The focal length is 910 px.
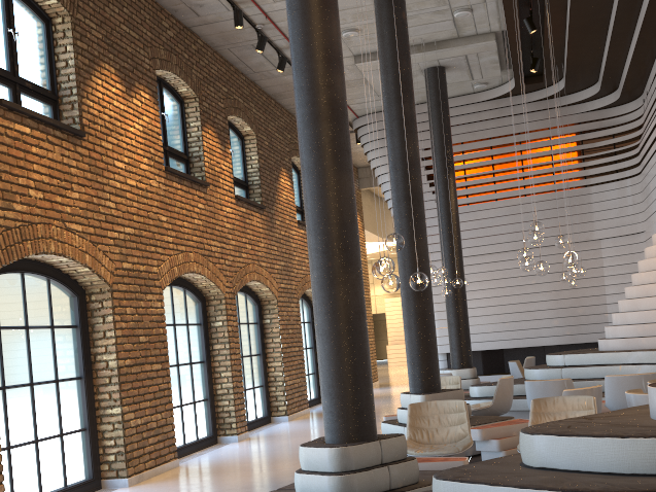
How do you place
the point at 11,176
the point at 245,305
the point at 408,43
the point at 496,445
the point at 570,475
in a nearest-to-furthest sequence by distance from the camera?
the point at 570,475 < the point at 11,176 < the point at 496,445 < the point at 408,43 < the point at 245,305

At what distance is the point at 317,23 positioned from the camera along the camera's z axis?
6540 millimetres

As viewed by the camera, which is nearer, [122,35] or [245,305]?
[122,35]

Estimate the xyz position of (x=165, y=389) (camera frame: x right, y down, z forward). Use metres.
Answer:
(-2.03, 1.79, 11.13)

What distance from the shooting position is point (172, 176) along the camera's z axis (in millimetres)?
12195

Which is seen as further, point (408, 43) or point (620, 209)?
point (620, 209)

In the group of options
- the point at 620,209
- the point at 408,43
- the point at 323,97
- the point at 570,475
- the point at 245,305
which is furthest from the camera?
the point at 620,209

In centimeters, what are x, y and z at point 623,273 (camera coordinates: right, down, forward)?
(561, 54, 1752)

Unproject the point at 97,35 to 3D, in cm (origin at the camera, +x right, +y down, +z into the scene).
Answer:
(-263, -238, 1048)

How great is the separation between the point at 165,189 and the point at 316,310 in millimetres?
5956

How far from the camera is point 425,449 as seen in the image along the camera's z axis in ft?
27.1

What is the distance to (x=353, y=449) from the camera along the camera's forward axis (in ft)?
20.1

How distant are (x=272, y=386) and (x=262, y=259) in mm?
2384

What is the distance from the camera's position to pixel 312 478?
6131 millimetres

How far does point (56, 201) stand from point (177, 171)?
10.9 feet

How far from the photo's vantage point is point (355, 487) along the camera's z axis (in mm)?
6015

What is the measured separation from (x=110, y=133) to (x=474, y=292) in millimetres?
10420

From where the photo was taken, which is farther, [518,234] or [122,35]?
[518,234]

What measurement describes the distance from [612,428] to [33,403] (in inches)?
247

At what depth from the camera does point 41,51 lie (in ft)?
32.0

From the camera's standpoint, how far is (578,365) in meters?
13.1

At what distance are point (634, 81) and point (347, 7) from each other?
5.86m

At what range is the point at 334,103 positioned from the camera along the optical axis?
6506 millimetres
